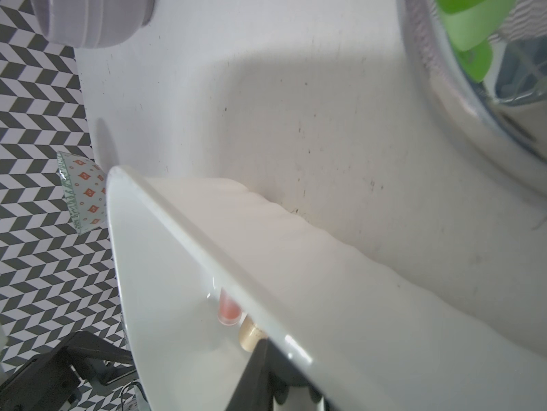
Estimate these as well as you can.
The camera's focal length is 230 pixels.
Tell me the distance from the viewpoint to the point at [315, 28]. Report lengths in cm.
I'd say 10.5cm.
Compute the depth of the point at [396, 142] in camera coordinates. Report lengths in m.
0.088m from the camera.
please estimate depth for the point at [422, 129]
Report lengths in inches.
Maybe 3.2in.
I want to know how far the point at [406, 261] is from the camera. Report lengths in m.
I'd estimate 0.089m.
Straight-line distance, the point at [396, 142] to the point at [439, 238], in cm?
approx 3.7cm
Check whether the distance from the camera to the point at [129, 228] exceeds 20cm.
no
